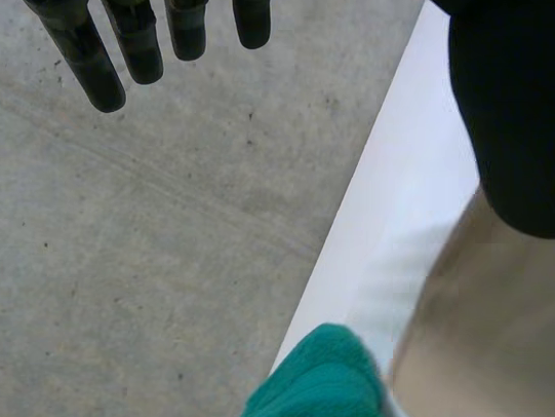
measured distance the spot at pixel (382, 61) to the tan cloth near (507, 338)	0.527 m
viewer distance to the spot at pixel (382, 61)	0.623 m
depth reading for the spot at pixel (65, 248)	0.482 m
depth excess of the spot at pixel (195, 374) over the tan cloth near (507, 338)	0.310 m
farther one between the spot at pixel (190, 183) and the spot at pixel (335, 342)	the spot at pixel (190, 183)
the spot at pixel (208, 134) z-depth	0.544 m
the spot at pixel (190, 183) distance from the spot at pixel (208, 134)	0.073 m
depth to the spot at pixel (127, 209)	0.506 m
